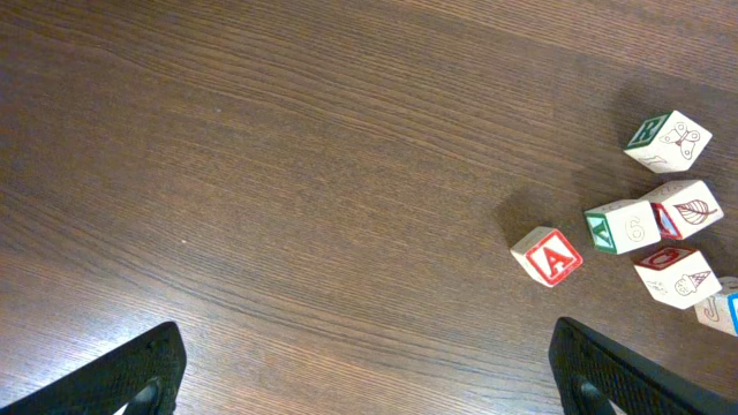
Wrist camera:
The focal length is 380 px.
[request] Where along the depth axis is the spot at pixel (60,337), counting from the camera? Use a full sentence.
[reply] The spot at pixel (60,337) appears at a camera distance of 30.4 centimetres.
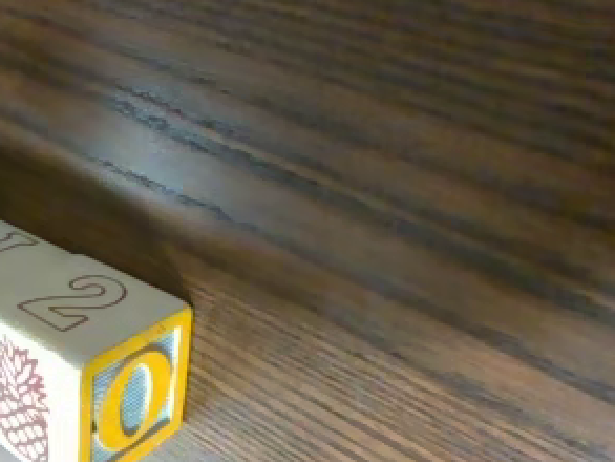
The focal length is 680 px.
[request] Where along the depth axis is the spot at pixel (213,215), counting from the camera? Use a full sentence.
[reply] The spot at pixel (213,215) appears at a camera distance of 12.1 centimetres.
